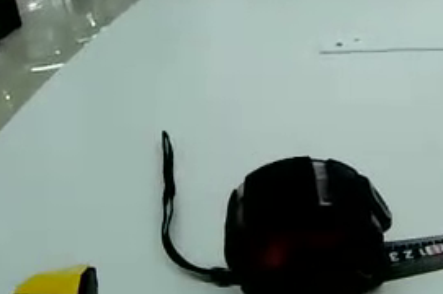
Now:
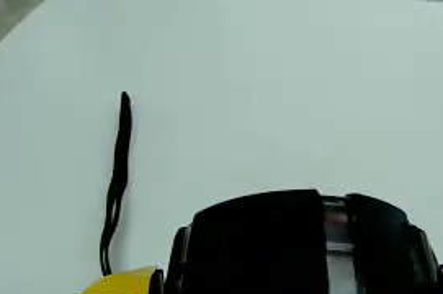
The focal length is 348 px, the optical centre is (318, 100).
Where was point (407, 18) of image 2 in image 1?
[380, 66]
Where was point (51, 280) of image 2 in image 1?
[118, 261]
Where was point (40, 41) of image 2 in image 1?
[75, 92]
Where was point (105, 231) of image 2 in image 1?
[164, 221]
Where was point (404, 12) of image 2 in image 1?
[378, 61]
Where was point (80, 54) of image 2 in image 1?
[118, 103]
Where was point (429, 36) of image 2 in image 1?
[397, 78]
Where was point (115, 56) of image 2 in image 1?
[149, 104]
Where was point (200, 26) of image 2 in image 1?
[216, 81]
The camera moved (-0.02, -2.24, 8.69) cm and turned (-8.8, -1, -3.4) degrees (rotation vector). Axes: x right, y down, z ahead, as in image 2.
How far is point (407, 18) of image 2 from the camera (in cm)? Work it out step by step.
Same point in image 1: (380, 66)
Lens distortion: too large to triangulate
Estimated depth ≈ 34.5 cm
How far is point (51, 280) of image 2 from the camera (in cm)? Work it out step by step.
Same point in image 1: (118, 261)
Lens distortion: too large to triangulate
Estimated depth ≈ 12.4 cm
